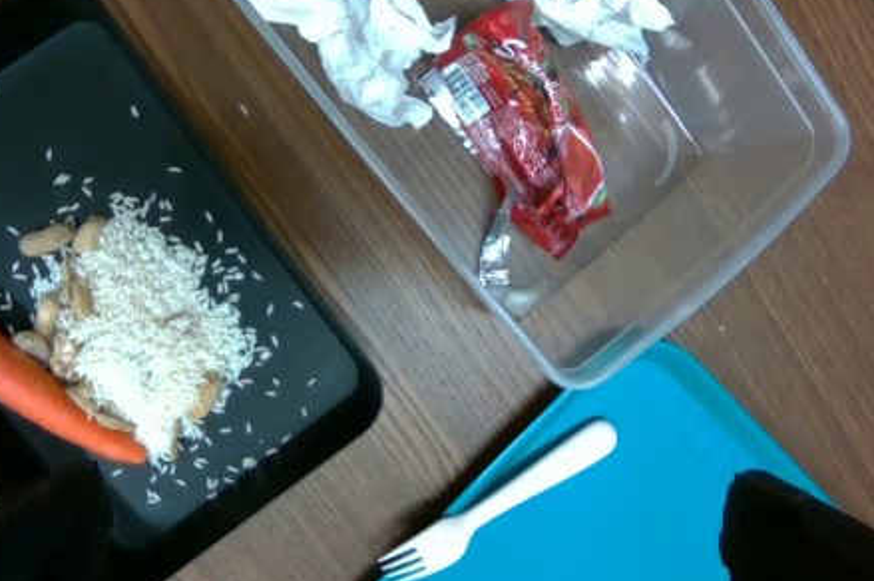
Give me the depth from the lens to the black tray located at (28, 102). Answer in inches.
around 13.0 inches

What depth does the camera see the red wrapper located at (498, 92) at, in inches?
around 13.7 inches

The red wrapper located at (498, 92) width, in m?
around 0.064 meters

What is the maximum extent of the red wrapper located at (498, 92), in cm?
around 12.2 centimeters

